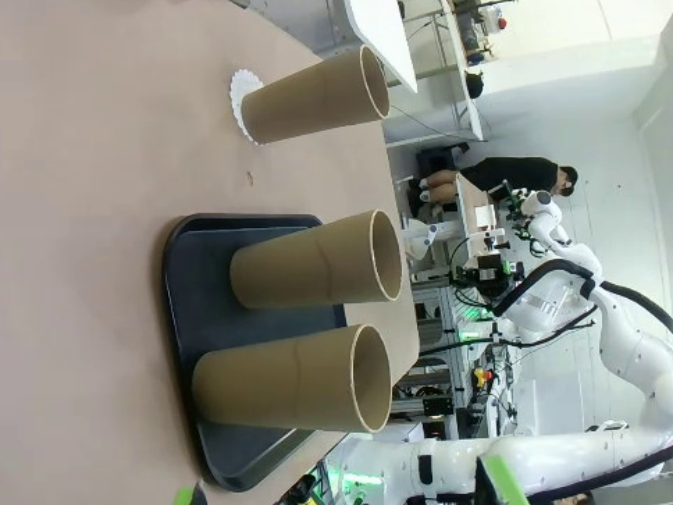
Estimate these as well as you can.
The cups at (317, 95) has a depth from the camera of 52.1 cm.
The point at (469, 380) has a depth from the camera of 336.6 cm.
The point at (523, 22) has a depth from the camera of 414.1 cm.
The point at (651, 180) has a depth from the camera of 346.1 cm.
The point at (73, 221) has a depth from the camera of 33.1 cm.
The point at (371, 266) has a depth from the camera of 42.7 cm.
